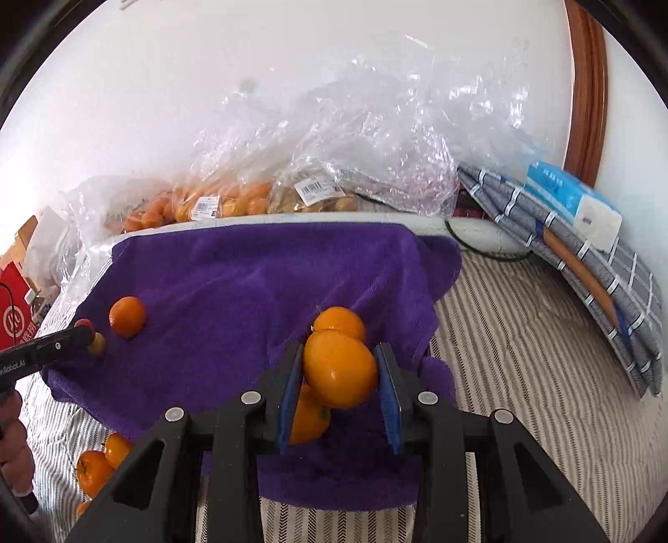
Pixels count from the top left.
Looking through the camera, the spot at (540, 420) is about 11.4 centimetres away.
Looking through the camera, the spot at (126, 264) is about 22.8 centimetres away.
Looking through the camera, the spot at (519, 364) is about 14.9 centimetres away.
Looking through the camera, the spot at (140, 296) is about 21.4 centimetres away.
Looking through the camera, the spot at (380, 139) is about 25.5 centimetres away.
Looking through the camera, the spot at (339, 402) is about 9.8 centimetres away.
